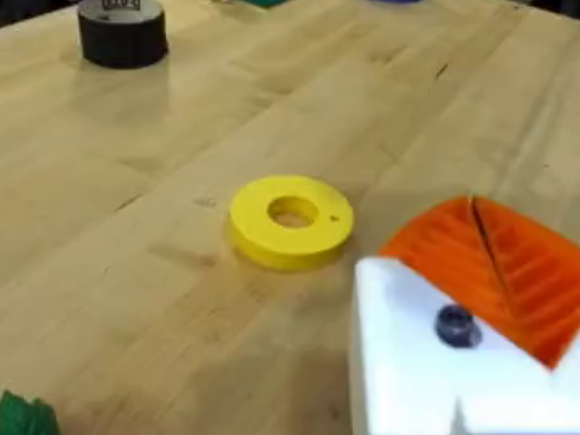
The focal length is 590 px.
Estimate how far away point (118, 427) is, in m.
0.29
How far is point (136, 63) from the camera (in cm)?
59.9
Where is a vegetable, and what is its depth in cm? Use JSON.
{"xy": [20, 430], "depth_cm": 26.1}
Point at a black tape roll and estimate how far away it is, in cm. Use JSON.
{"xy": [120, 29], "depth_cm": 57.4}
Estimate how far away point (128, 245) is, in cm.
39.8
